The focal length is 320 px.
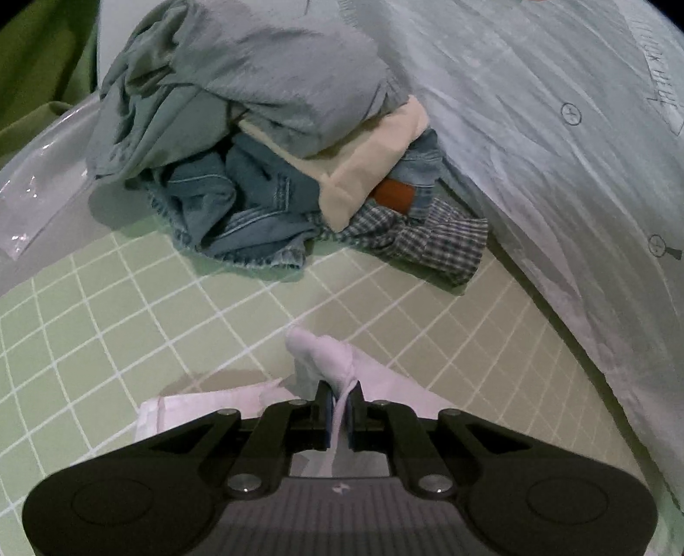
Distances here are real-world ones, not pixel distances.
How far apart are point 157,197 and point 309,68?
0.18 meters

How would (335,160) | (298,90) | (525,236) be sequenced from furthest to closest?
(525,236) > (335,160) > (298,90)

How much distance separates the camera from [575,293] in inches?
14.29

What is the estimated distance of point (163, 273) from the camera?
9.68 inches

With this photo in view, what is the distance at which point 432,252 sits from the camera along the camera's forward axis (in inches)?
12.64

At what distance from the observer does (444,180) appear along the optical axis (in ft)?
1.47

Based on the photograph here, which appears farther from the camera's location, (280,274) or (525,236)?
(525,236)

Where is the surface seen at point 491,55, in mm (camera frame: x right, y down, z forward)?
(191, -294, 317)

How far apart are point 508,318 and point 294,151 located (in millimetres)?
295

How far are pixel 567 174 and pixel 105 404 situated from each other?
51.5 cm

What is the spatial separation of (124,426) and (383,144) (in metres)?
0.31

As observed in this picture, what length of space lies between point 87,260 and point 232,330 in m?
0.16

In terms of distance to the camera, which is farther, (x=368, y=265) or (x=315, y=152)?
(x=368, y=265)

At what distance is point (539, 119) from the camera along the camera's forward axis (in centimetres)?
31.7

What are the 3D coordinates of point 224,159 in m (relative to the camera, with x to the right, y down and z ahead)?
(-0.108, -0.112, 0.277)

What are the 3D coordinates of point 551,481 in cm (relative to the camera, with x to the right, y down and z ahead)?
(4.6, 4.2, 4.9)

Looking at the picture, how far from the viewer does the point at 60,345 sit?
17.6cm

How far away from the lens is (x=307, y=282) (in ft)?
0.95

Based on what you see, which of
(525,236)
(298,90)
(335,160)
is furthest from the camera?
(525,236)

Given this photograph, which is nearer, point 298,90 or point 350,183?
point 298,90

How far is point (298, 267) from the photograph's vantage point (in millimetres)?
276

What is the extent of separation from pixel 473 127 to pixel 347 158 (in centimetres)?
22.6

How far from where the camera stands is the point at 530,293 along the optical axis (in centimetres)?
40.1
